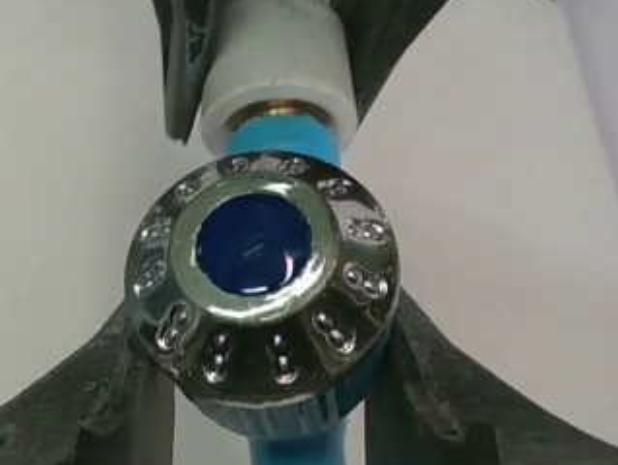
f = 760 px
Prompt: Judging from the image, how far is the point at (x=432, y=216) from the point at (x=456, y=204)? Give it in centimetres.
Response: 3.6

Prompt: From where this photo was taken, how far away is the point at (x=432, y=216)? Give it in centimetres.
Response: 57.7

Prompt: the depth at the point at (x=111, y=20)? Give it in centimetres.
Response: 44.0

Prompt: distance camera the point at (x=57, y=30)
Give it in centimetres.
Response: 41.2

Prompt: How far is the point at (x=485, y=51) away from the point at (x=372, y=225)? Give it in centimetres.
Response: 67.1

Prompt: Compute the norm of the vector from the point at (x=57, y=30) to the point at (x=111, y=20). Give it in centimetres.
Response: 3.9

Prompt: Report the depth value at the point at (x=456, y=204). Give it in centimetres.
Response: 60.3

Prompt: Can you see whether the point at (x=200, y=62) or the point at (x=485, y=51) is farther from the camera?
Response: point at (x=485, y=51)

